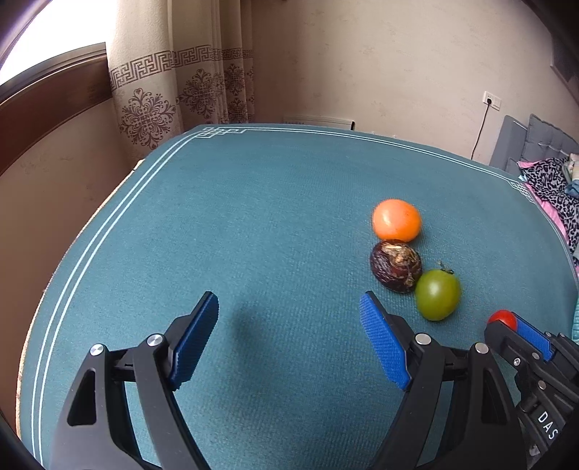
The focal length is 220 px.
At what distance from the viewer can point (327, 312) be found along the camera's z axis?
0.14 meters

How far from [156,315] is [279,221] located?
123mm

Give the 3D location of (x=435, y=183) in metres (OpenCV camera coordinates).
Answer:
(0.200, -0.073, 0.245)

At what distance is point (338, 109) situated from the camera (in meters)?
1.10

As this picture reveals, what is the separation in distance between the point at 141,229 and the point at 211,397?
15.9 cm

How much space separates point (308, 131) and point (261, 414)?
0.37 metres

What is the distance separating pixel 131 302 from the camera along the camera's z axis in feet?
0.43

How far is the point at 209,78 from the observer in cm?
45.2

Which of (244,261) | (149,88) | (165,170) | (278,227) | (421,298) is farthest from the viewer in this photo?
(149,88)

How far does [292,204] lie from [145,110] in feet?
1.36

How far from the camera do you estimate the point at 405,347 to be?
0.220ft

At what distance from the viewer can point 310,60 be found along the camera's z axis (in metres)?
0.91

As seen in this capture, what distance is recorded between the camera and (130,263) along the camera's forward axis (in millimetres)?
152

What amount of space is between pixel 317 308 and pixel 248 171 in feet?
0.55

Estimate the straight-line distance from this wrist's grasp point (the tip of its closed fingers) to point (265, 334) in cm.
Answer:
2.8

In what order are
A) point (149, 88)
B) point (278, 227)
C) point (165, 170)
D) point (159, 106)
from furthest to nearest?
point (159, 106) > point (149, 88) > point (165, 170) > point (278, 227)

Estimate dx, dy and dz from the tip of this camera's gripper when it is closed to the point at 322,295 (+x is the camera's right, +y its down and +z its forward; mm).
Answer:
(23, 3, 13)

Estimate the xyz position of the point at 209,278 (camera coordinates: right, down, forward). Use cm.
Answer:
(-5.5, 2.9, 14.8)

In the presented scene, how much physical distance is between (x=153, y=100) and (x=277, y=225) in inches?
16.55

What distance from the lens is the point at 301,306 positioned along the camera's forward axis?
13.7 cm

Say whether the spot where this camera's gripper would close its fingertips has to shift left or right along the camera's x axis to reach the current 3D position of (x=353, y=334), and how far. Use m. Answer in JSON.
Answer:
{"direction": "right", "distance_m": 0.042}

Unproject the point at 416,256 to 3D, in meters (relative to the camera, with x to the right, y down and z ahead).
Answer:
(0.093, 0.014, 0.141)

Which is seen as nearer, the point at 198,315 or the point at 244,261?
the point at 198,315

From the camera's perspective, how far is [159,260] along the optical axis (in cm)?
15.6

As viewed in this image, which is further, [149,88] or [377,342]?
[149,88]

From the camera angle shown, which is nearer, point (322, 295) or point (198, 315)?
point (198, 315)

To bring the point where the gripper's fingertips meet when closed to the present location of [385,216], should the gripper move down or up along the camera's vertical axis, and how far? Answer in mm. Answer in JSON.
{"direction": "up", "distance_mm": 51}
